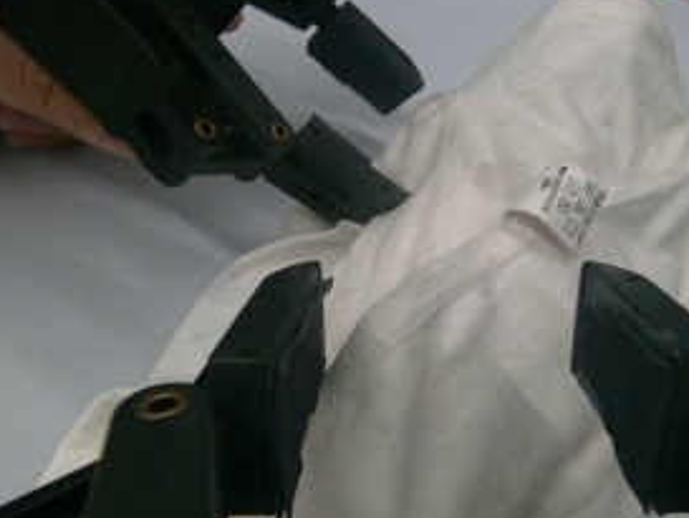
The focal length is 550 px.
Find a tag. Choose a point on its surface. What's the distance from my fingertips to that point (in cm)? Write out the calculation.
Where the fingertips would meet: at (448, 300), depth ≈ 11.2 cm
Tag: at (564, 203), depth ≈ 13.3 cm
Forward = object depth − fingertip depth = 13.3 − 11.2 = 2.1 cm
Right of the fingertips ≈ 3.0 cm
Down from the fingertips ≈ -2.2 cm
Straight-line distance = √(forward² + right² + down²) = √(2.1² + 3.0² + (-2.2)²) = 4.3 cm
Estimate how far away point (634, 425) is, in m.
0.077
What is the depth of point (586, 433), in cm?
11.6
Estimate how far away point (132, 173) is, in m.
0.191
